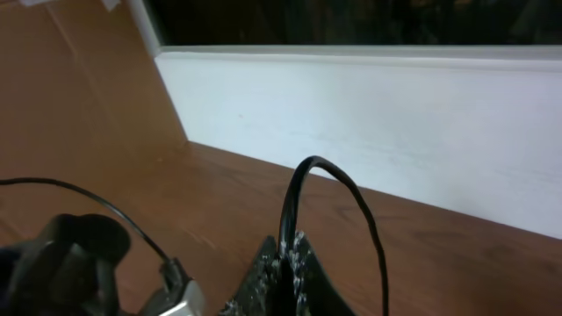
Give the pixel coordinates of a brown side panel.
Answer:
(79,79)

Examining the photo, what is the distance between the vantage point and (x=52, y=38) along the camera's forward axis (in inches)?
29.35

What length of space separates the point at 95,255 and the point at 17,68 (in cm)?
73.6

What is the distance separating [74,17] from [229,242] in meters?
0.747

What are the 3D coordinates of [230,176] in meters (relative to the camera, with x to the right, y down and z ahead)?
(-0.158, 0.067, 0.945)

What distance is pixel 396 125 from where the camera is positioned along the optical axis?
25.03 inches

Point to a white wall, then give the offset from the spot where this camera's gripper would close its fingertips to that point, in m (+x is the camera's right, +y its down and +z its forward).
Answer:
(396, 132), offset (0.268, -0.091, 0.551)

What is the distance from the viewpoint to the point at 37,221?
31.96 inches

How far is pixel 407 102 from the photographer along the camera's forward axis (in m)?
0.594

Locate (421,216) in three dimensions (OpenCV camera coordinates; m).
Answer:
(0.349, 0.145, 0.689)

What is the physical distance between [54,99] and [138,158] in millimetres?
317

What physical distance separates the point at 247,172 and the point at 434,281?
598 millimetres

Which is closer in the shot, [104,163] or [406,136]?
[406,136]

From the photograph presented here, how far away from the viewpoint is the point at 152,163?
1074 mm

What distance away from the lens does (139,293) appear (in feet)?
2.154

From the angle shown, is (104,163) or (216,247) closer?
(216,247)

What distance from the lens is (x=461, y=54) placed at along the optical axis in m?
0.510

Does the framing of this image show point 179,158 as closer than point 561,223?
No

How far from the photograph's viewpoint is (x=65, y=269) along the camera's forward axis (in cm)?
24.3
